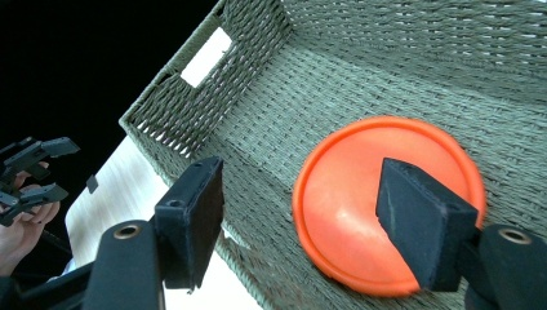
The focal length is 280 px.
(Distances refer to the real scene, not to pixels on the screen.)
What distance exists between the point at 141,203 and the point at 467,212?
455 millimetres

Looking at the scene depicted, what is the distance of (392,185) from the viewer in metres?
0.090

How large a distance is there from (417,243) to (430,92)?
0.776 ft

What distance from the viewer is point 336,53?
1.160ft

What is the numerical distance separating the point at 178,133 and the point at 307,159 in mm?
187

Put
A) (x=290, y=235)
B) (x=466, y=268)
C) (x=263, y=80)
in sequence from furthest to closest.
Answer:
(x=263, y=80) → (x=290, y=235) → (x=466, y=268)

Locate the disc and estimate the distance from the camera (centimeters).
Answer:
(348, 187), 25.2 centimeters

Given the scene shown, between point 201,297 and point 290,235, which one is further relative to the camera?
point 201,297

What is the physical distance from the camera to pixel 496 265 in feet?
0.184

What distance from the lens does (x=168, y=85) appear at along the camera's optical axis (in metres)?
0.337

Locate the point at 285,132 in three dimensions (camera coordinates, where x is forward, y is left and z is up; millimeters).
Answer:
(339, -15, 27)

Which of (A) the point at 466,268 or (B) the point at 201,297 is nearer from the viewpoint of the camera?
(A) the point at 466,268

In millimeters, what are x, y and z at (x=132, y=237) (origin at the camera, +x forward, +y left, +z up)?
(64, 32, -19)

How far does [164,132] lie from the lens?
36.1 cm

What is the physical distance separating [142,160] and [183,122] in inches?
6.82

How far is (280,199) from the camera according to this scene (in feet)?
0.987

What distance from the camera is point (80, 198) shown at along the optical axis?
0.551 m

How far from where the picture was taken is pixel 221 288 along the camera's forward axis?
296 mm
